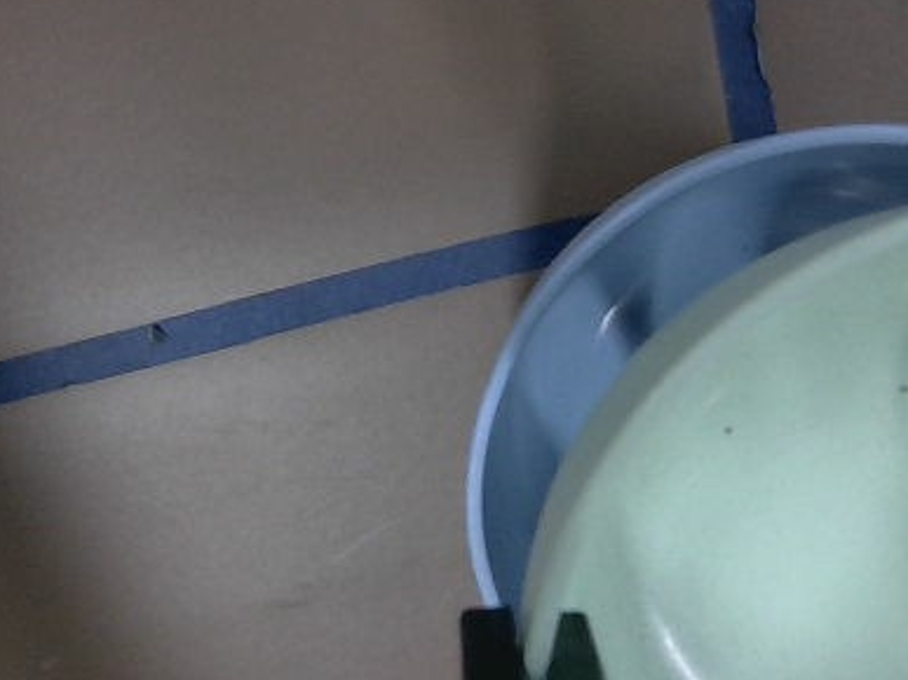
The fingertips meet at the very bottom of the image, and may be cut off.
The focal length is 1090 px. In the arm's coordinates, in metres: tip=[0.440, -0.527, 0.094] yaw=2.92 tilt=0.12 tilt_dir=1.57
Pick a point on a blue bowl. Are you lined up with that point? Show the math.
Blue bowl: at (561, 357)
Spot straight below the gripper: (483, 437)
Offset right in the picture ≈ 0.018 m
Offset up in the picture ≈ 0.020 m
Picture right, in the arm's axes = (cos(yaw), sin(yaw)) = (cos(2.92), sin(2.92)) = (-0.976, 0.220)
Picture up, in the arm's axes = (-sin(yaw), cos(yaw)) = (-0.220, -0.976)
Move = offset right * picture right + offset up * picture up = 0.018 * (-0.976, 0.220) + 0.020 * (-0.220, -0.976) = (-0.022, -0.016) m
New position = tip + move = (0.440, -0.527) + (-0.022, -0.016) = (0.418, -0.543) m
Length of the move = sqrt((-0.022)^2 + (-0.016)^2) = 0.027 m
Lined up (within 0.02 m)? 0.027 >= 0.02, so no
